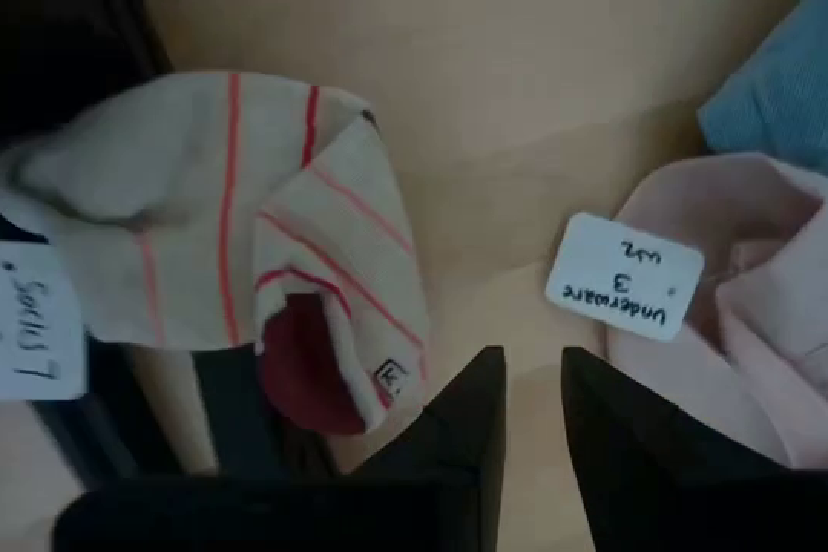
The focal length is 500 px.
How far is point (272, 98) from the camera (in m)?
0.135
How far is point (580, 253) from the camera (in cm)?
17.9
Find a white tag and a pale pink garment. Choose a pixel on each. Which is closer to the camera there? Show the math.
White tag: at (624, 276), depth ~ 17.7 cm
Pale pink garment: at (808, 307), depth ~ 15.2 cm
Depths: 15.2 < 17.7
Closer to the camera: pale pink garment
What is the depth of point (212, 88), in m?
0.129
